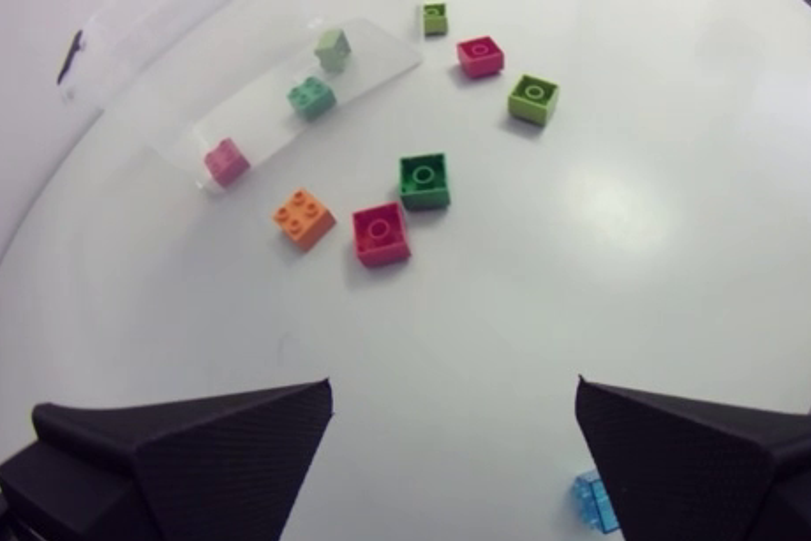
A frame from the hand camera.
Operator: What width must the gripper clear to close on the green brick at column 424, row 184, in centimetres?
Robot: My estimate is 3.1 centimetres.
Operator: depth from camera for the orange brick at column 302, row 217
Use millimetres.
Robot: 257 millimetres from the camera.
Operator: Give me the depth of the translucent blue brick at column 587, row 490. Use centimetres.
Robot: 17.9 centimetres, roughly.
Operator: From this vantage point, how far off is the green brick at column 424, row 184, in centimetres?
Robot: Roughly 25.5 centimetres.
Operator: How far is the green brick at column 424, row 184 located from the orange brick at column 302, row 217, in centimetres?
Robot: Approximately 8.6 centimetres.
